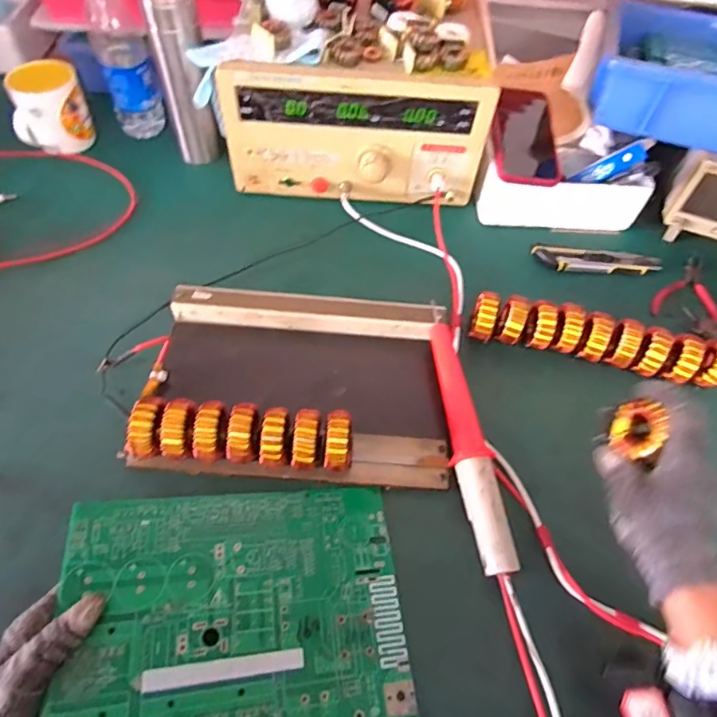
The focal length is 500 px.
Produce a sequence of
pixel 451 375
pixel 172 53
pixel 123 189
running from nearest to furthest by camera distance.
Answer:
1. pixel 451 375
2. pixel 172 53
3. pixel 123 189

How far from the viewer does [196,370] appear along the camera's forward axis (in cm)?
52.9

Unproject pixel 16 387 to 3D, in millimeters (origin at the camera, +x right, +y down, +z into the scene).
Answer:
(-339, 29, 495)

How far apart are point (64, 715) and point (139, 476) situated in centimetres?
18.6

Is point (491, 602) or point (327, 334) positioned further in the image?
point (327, 334)

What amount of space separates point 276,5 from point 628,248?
0.537 meters

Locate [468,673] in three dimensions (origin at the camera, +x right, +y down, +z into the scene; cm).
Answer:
(8.6, 24.8, 39.4)

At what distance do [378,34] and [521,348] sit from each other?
39.3 centimetres

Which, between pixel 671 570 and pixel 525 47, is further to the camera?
pixel 525 47

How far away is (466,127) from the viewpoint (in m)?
0.590

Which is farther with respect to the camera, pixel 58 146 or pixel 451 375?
pixel 58 146

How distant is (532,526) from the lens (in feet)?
1.469

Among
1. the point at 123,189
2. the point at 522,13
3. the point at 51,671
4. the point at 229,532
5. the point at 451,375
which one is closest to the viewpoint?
the point at 51,671

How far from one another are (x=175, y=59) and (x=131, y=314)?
0.319 metres

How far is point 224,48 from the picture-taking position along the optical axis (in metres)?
0.573

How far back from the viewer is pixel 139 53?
2.158 feet

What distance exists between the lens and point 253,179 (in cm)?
66.0

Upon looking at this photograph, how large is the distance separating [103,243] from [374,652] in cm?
54.3

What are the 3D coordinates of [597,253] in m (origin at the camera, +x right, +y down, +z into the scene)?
(0.303, -0.133, 0.634)

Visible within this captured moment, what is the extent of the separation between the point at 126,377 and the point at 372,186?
0.385 m

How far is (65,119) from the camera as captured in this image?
0.658 metres

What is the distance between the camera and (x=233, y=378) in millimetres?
528

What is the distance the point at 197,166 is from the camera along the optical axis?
0.731m
